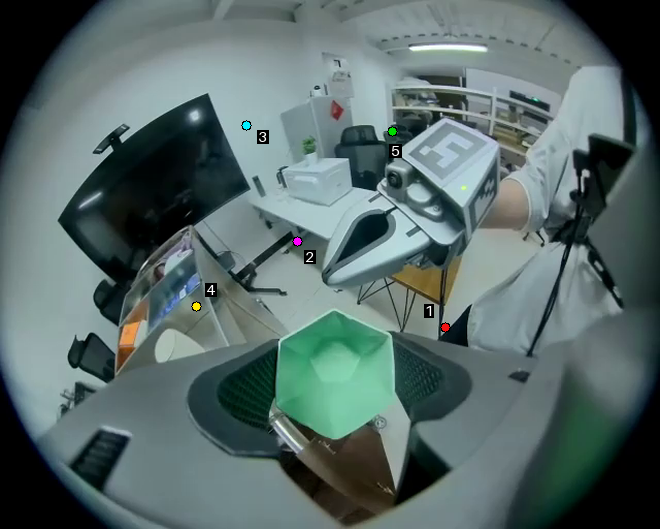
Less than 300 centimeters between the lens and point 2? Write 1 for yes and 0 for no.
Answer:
1
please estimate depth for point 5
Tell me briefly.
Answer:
Roughly 196.7 centimeters from the viewpoint.
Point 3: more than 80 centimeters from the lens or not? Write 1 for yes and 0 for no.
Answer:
1
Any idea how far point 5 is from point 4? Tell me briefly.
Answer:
It's about 302.2 centimeters.
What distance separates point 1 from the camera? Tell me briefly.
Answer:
It's about 105.2 centimeters away.
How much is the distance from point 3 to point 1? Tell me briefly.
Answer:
My estimate is 249.0 centimeters.
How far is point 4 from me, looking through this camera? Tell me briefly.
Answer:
Its depth is about 31.5 centimeters.
